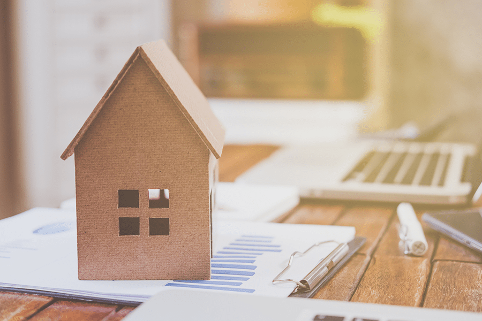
> What is the longest measurement of the cardboard house model?
A. 3.3 inches B. 0.7 inches C. 7.3 inches D. 1.5 inches
C
> Measure the width of the cardboard house model from the image.
A. 4.8 inches B. 8.3 inches
A
> How far from the cardboard house model at (146, 174) is the pen at (411, 230)?
A. 10.5 inches B. 6.5 inches
A
> Tell me which of the pen at (411, 230) and the cardboard house model sits nearer to the lens.
A. the pen B. the cardboard house model
B
